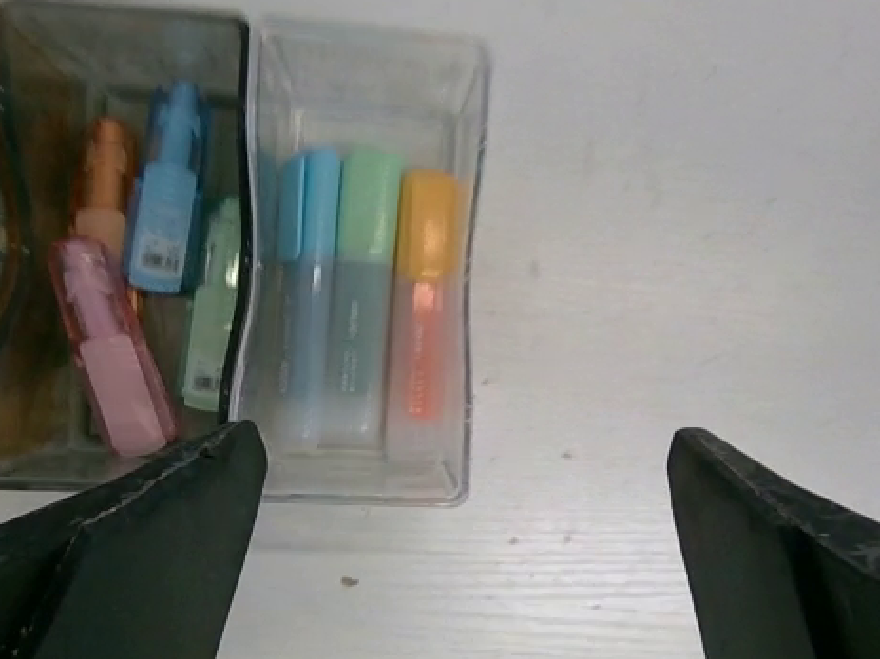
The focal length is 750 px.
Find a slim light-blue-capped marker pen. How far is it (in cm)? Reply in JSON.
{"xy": [306, 223], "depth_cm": 29.2}
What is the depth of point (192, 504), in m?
0.119
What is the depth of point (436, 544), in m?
0.318
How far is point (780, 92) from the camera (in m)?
0.336
